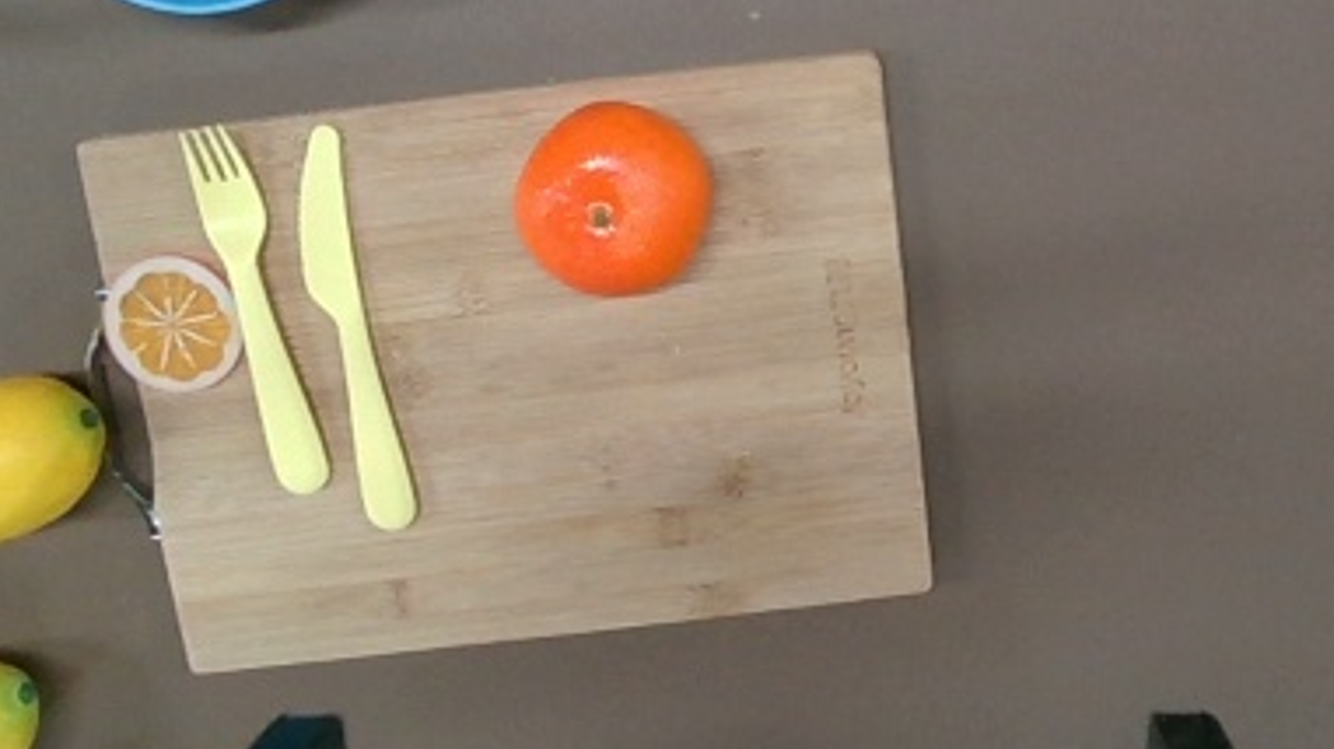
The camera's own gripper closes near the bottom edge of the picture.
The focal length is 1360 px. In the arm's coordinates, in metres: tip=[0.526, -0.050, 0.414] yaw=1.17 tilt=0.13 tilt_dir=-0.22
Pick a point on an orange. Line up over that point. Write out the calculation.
Orange: pixel (610, 190)
Where the gripper would land: (789, 173)
Offset right in the image: about -0.066 m
Offset up in the image: about 0.005 m
Image right, in the arm's axes = (cos(yaw), sin(yaw)) = (cos(1.17), sin(1.17)) = (0.390, 0.921)
Image up, in the arm's axes = (-sin(yaw), cos(yaw)) = (-0.921, 0.390)
Move = offset right * image right + offset up * image up = -0.066 * (0.390, 0.921) + 0.005 * (-0.921, 0.390) = (-0.030, -0.059) m
New position = tip + move = (0.526, -0.050) + (-0.030, -0.059) = (0.496, -0.109) m
Distance to move = sqrt((-0.030)^2 + (-0.059)^2) = 0.066 m
Already lined up (within 0.02 m)? 0.066 >= 0.02, so no
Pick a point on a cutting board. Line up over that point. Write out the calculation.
Cutting board: pixel (698, 446)
Where the gripper would land: (789, 173)
Offset right in the image: about -0.042 m
Offset up in the image: about -0.117 m
Image right, in the arm's axes = (cos(yaw), sin(yaw)) = (cos(1.17), sin(1.17)) = (0.390, 0.921)
Image up, in the arm's axes = (-sin(yaw), cos(yaw)) = (-0.921, 0.390)
Move = offset right * image right + offset up * image up = -0.042 * (0.390, 0.921) + (-0.117) * (-0.921, 0.390) = (0.091, -0.084) m
New position = tip + move = (0.526, -0.050) + (0.091, -0.084) = (0.617, -0.134) m
Distance to move = sqrt(0.091^2 + (-0.084)^2) = 0.124 m
Already lined up (within 0.02 m)? 0.124 >= 0.02, so no
